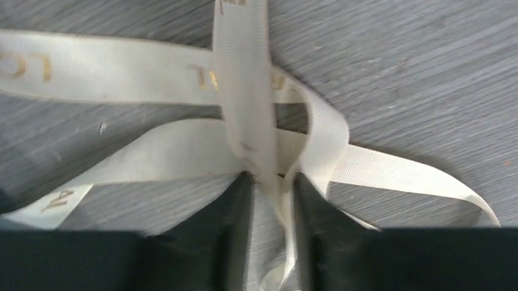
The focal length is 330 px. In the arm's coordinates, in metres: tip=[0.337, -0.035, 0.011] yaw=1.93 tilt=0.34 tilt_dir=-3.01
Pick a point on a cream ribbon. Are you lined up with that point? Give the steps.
Cream ribbon: pixel (67, 68)
Spot straight below the gripper: (270, 178)
Error right in the image ≈ -0.071 m
Error up in the image ≈ 0.056 m
Image right, in the arm's axes = (cos(yaw), sin(yaw)) = (cos(1.93), sin(1.93)) = (-0.352, 0.936)
Image up, in the arm's axes = (-sin(yaw), cos(yaw)) = (-0.936, -0.352)
Move = error right * image right + error up * image up = -0.071 * (-0.352, 0.936) + 0.056 * (-0.936, -0.352) = (-0.027, -0.086) m
Target = tip + move = (0.337, -0.035) + (-0.027, -0.086) = (0.310, -0.121) m
Length of the move = sqrt((-0.027)^2 + (-0.086)^2) = 0.090 m
Lined up (within 0.02 m)? 0.090 >= 0.02, so no
